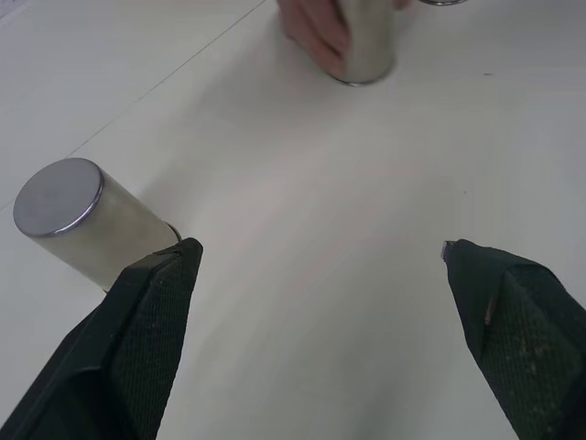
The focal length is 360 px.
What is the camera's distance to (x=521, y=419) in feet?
0.220

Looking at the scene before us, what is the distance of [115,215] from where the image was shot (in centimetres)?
18.4

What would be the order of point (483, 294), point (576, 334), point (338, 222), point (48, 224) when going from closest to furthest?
1. point (576, 334)
2. point (483, 294)
3. point (48, 224)
4. point (338, 222)

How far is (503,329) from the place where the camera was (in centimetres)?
7.1

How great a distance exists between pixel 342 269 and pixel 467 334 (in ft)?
0.426

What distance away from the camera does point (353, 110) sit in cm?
27.5

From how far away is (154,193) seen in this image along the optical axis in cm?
26.8

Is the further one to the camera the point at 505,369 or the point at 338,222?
the point at 338,222

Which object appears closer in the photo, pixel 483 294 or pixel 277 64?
pixel 483 294

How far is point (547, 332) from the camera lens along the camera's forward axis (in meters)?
0.060

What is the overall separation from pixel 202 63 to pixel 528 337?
0.343 meters

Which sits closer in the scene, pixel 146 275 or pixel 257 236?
pixel 146 275

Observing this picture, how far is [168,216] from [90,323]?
7.99 inches

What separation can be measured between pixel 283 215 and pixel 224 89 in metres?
0.142

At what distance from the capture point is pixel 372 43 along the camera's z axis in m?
0.256

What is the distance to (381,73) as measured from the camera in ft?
0.926

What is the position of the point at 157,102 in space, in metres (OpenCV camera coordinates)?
(-0.121, -0.107, 0.320)

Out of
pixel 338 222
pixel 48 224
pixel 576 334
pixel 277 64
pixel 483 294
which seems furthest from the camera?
pixel 277 64

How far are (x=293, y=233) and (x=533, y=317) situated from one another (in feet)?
0.582

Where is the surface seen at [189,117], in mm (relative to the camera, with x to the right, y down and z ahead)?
(-87, -87, 304)

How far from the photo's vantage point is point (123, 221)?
190mm

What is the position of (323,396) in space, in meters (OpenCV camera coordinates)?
(0.015, 0.086, 0.176)

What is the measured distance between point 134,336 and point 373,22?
0.252m
